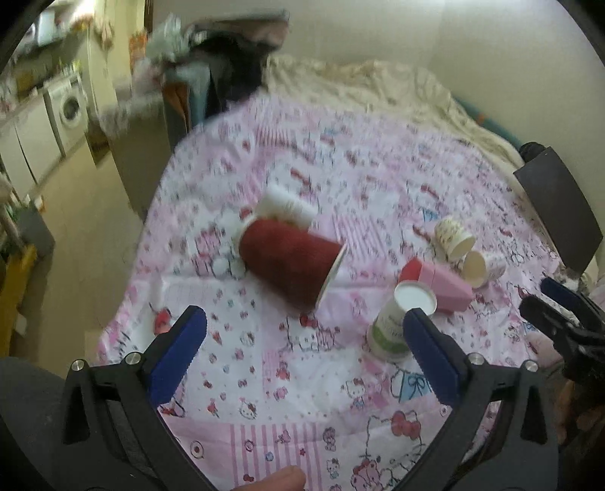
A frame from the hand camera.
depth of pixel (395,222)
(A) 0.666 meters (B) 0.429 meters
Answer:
B
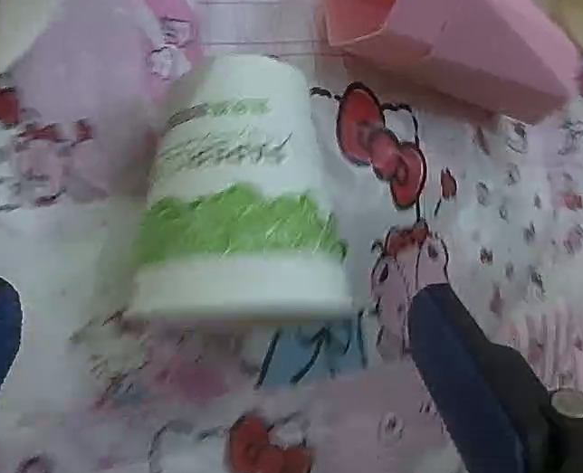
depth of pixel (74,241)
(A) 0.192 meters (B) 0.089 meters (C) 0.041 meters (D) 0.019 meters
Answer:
A
